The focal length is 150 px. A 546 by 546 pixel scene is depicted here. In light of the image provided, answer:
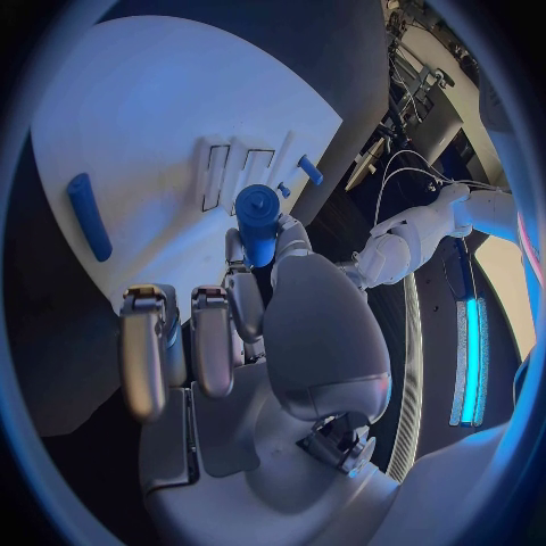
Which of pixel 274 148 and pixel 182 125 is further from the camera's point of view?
pixel 274 148

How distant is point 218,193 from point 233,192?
17 mm

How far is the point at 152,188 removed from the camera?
0.300 feet

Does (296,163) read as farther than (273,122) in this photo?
Yes

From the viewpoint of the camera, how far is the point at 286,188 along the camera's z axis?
224 millimetres

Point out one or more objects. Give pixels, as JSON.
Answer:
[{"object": "cylinder", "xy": [259, 222]}, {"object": "blue bar", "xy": [89, 215]}]

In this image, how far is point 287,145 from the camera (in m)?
0.175

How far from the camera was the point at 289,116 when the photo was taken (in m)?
0.141

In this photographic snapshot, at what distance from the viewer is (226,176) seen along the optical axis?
129 millimetres

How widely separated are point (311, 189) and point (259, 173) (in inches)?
11.90

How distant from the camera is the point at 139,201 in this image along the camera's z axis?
0.088 m

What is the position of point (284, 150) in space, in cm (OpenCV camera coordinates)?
(2.1, -13.2, 18.1)

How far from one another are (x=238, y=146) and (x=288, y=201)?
0.224 m

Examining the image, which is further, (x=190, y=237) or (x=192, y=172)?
(x=190, y=237)

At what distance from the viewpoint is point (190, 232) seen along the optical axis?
162mm

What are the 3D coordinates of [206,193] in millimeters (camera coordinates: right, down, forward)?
(-58, -58, 127)

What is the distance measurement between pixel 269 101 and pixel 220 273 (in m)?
0.262

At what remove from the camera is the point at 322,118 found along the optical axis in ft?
0.603
